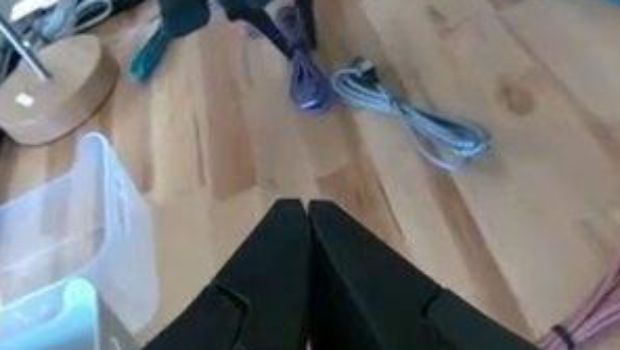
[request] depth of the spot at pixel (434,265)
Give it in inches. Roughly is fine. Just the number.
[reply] 17
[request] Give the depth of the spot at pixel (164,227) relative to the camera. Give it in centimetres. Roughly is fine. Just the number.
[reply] 55
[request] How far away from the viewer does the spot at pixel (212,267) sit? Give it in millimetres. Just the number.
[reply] 501
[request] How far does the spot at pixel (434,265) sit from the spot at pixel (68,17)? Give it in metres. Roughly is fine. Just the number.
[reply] 0.58
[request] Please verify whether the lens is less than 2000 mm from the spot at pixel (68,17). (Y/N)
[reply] Y
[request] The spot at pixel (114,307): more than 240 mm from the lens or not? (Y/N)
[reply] Y
